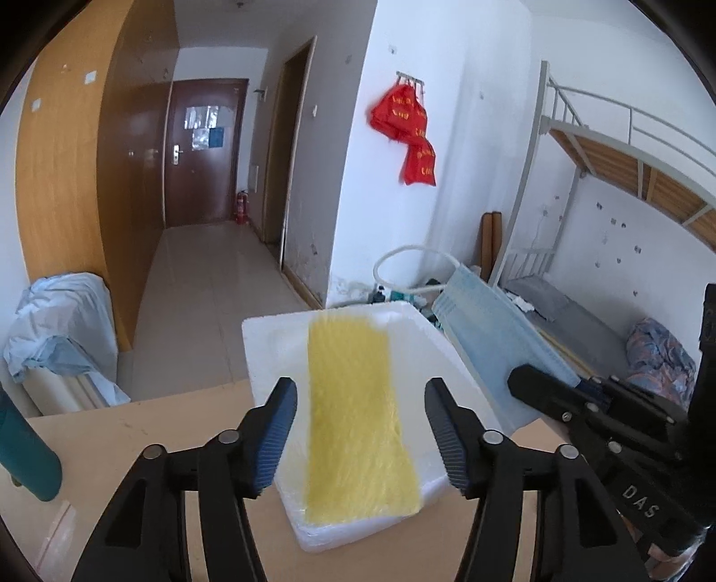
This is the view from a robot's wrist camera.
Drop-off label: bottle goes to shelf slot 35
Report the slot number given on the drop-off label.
slot 35
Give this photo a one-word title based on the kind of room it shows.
Dormitory
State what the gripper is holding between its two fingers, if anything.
The gripper's fingers are open and holding nothing.
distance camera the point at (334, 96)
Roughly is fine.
I'd say 4 ft.
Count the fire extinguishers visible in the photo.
one
